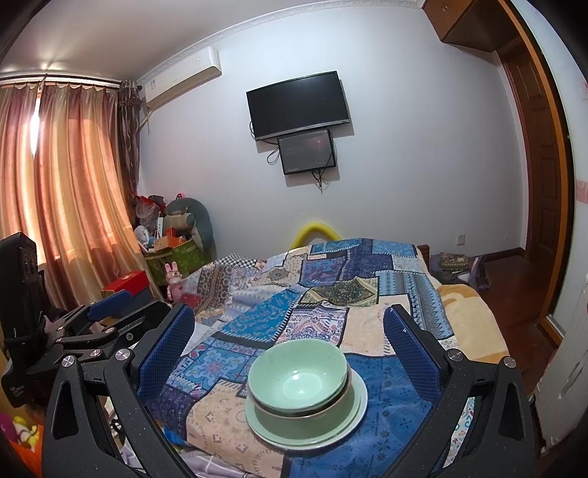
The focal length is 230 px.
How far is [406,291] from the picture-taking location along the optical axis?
2.026ft

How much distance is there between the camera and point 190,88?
1.624m

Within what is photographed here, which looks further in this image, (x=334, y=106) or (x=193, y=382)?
(x=334, y=106)

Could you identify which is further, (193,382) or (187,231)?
(187,231)

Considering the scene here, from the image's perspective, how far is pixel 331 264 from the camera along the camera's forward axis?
0.953 m

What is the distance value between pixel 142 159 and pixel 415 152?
8.405ft

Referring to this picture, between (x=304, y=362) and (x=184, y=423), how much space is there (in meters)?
0.255

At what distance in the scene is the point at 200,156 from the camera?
1799 mm

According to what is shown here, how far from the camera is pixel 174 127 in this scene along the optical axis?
5.791 ft

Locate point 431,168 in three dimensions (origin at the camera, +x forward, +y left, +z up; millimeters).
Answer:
(1422, -1104, 582)

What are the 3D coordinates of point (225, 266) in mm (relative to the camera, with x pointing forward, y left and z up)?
(1197, 336, -121)

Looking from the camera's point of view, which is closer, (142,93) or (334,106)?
(334,106)

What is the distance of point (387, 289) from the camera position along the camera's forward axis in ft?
2.160

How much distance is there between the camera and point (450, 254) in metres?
1.427

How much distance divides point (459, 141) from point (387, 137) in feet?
2.108

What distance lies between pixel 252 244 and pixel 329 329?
1500 millimetres

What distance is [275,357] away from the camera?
1.114 ft

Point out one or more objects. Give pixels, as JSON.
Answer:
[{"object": "curtain", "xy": [74, 177]}]
